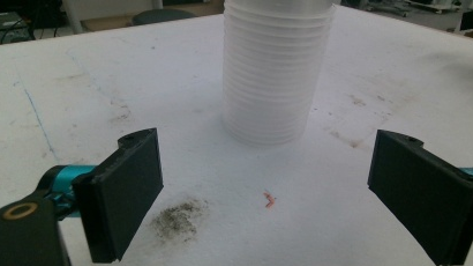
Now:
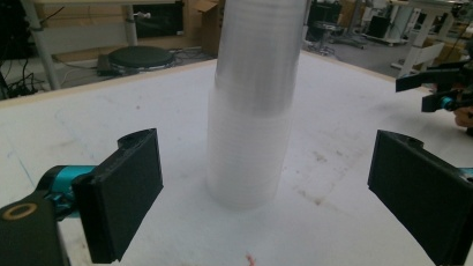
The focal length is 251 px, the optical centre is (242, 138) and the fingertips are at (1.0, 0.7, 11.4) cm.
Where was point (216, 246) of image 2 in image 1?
[229, 181]
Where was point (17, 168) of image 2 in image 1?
[22, 95]
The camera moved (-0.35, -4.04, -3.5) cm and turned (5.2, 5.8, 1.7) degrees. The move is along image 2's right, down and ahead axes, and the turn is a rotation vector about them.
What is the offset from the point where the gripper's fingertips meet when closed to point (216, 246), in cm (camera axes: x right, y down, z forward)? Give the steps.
Same point in image 1: (229, 181)
Lens distortion: small
Corrected for the turn = (229, 181) rotated by (-5.2, -5.8, -1.7) degrees = (204, 206)
Parallax in y = 206 - 246 = -40 px
Pixels from centre = 206 - 138 = 68 px
Depth = (focal length * move down - pixels from centre * move ahead) / parallax = (251 * (-4.04) - 68 * (-3.5)) / (-40) = (-1014.04 - (-238)) / (-40) = -776.04 / (-40) = 19.4 cm
Right of the camera = (x - centre x) * depth / focal length = (216 - 242) * 19.4 / 251 = -2.0 cm
Down from the camera = (y - centre y) * depth / focal length = (246 - 138) * 19.4 / 251 = 8.3 cm
Offset = (right, down, depth) - fingertips = (-2.0, 8.3, 19.4) - (1.0, 0.7, 11.4) = (-3.0, 7.6, 8.0) cm
If I closed now, would that point be between the fingertips? no
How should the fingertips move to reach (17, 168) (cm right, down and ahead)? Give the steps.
Same point in image 1: (22, 95)
Lens distortion: small
Corrected for the turn = (22, 95) rotated by (-5.2, -5.8, -1.7) degrees = (-26, 122)
Parallax in y = 122 - 168 = -46 px
Pixels from centre = 122 - 138 = -16 px
Depth = (focal length * move down - pixels from centre * move ahead) / parallax = (251 * (-4.04) - (-16) * (-3.5)) / (-46) = (-1014.04 - 56) / (-46) = -1070.04 / (-46) = 23.3 cm
Right of the camera: about -21.1 cm
Down from the camera: about 2.8 cm
Offset = (right, down, depth) - fingertips = (-21.1, 2.8, 23.3) - (1.0, 0.7, 11.4) = (-22.1, 2.1, 11.9) cm
If I closed now, would that point be between the fingertips? no
